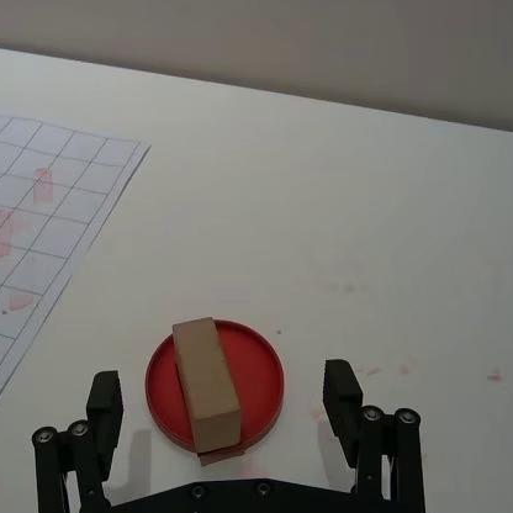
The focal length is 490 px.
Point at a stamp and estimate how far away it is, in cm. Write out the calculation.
Pixel: (207, 380)
Endpoints: (194, 321), (221, 447)
Size in the image = √((221 − 194)² + (447 − 321)²) = 129 px
Actual size ≈ 5.4 cm
Depth = focal length × actual size / size in the image = 490 × 5.4 / 129 = 20.5 cm
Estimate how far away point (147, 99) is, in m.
0.378
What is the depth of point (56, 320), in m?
0.255
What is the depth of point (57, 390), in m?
0.230
